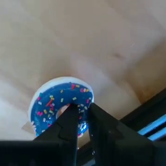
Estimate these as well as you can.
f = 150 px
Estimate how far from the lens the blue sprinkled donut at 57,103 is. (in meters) The depth is 0.094 meters.
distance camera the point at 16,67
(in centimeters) 11.1 centimeters from the camera.
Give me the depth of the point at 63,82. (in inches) It's about 3.8 inches away.
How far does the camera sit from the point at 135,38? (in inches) 4.1 inches from the camera.
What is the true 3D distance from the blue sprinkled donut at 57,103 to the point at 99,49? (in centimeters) Around 4.7 centimeters.
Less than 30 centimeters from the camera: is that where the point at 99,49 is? Yep
